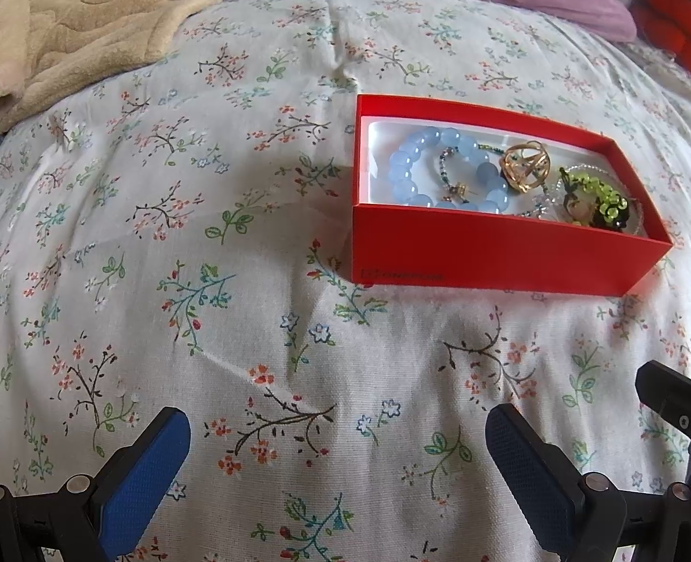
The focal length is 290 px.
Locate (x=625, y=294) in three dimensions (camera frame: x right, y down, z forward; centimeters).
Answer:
(18.2, 0.5, 17.1)

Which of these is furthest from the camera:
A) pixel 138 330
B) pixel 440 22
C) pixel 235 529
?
pixel 440 22

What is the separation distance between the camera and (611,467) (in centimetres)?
12.1

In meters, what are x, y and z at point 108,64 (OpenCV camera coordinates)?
(-0.286, -0.271, 0.287)

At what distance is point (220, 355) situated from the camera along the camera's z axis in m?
0.155

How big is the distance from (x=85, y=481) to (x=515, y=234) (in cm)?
17.4

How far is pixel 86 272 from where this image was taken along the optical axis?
0.608 ft

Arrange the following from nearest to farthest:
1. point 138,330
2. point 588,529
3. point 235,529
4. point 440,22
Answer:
point 588,529 → point 235,529 → point 138,330 → point 440,22

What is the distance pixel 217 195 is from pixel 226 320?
88mm

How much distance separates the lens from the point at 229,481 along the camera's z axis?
125 millimetres

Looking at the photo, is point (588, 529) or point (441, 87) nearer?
point (588, 529)

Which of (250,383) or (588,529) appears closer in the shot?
(588,529)

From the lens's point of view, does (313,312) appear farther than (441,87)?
No

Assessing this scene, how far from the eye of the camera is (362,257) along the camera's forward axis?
0.523 feet

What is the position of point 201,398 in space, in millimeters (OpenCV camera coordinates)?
(-67, 54, 144)

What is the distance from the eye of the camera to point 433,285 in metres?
0.174

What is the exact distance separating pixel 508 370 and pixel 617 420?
7.7cm

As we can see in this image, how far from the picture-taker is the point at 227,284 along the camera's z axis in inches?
6.79

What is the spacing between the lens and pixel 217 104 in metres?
0.260

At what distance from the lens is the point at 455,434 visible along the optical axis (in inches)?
5.45

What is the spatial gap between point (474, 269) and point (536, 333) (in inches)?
1.94

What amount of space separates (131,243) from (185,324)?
0.079m

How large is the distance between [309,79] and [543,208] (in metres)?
0.234
